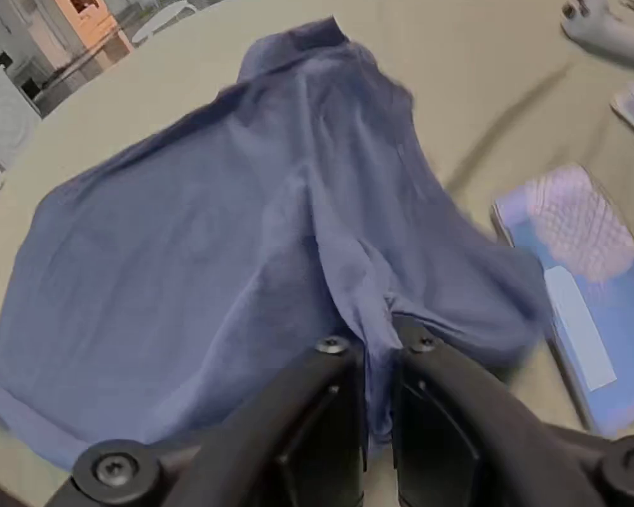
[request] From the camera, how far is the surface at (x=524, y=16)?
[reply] 29 centimeters
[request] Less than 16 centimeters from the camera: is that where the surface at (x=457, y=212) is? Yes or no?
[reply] No
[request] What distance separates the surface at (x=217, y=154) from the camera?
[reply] 37 centimeters
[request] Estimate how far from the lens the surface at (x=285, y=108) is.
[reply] 34 centimeters
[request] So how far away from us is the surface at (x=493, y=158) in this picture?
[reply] 23 centimeters
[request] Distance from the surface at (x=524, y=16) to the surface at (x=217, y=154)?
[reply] 38 centimeters
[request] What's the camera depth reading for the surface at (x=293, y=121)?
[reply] 33 centimeters
